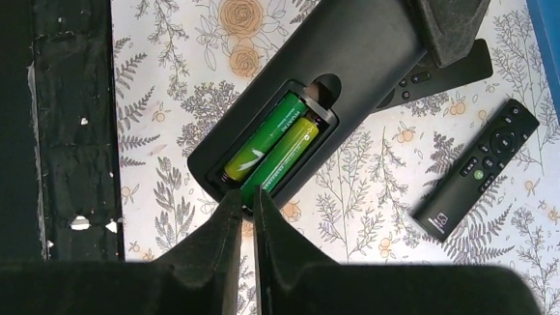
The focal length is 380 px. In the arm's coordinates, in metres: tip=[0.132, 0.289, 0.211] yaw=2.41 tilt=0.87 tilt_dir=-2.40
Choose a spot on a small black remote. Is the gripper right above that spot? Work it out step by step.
Small black remote: pixel (476, 170)
Spot straight below the gripper: (246, 195)
Error right in the picture ~ 0.234 m
Error up in the picture ~ -0.005 m, ignoring height (the point only appears above the landing spot because of the viewpoint)
Picture right, in the arm's axes = (cos(yaw), sin(yaw)) = (cos(2.41), sin(2.41)) = (-0.744, 0.668)
Picture up, in the arm's axes = (-sin(yaw), cos(yaw)) = (-0.668, -0.744)
Move = error right * picture right + error up * picture up = 0.234 * (-0.744, 0.668) + (-0.005) * (-0.668, -0.744) = (-0.171, 0.160) m
Goal = tip + move = (0.132, 0.289) + (-0.171, 0.160) = (-0.039, 0.449) m
Distance to move = sqrt((-0.171)**2 + 0.160**2) = 0.234 m
Lined up (within 0.02 m)? 0.234 >= 0.02, so no
